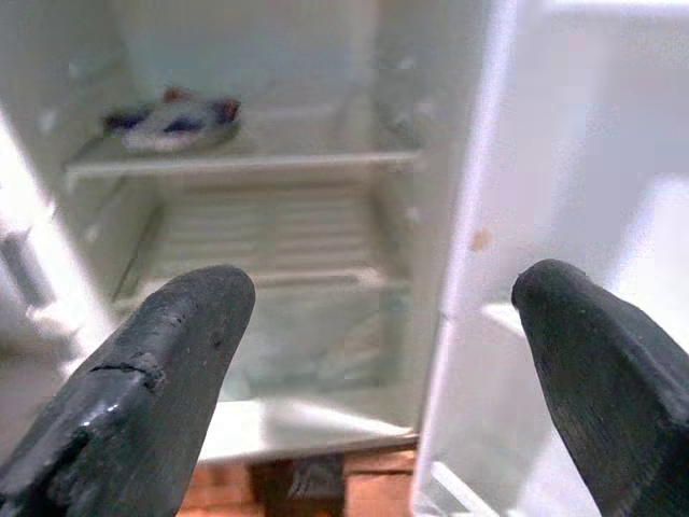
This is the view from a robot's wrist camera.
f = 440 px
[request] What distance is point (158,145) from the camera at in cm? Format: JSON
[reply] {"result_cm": 44.1}
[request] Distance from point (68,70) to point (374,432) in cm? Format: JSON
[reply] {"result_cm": 58.5}
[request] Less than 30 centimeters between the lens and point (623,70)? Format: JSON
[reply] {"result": true}
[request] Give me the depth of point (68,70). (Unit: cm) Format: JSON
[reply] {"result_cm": 43.8}
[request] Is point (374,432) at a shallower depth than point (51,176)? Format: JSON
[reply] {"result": false}
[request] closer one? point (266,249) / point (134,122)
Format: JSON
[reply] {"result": "point (134,122)"}
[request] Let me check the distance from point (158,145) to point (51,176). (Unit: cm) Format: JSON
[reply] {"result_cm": 10.1}
